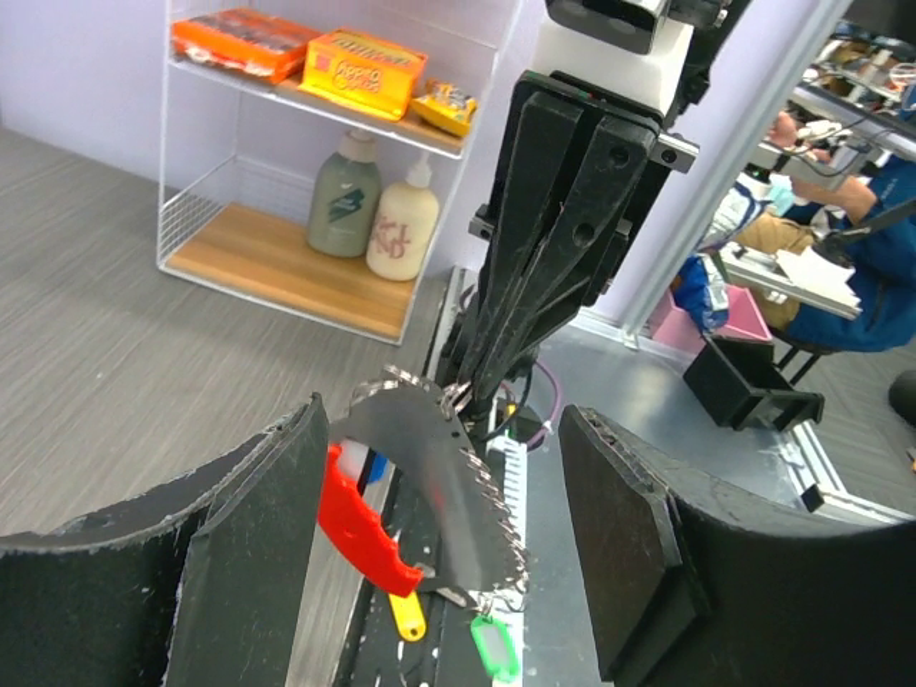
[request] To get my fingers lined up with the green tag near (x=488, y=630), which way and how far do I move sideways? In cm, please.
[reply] I'd say 2.7 cm to the right.
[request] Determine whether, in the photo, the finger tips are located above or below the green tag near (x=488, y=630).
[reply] In the photo, the finger tips are above the green tag near (x=488, y=630).
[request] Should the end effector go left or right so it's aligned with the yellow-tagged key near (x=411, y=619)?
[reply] Pretty sure it's left.
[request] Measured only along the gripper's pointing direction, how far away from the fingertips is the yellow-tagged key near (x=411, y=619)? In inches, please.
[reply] About 1.3 in, forward only.
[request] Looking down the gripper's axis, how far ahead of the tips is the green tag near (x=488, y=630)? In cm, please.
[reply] Approx. 2.9 cm.
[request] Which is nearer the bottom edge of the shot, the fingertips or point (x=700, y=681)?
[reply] Point (x=700, y=681) is nearer the bottom of the shot than the fingertips.
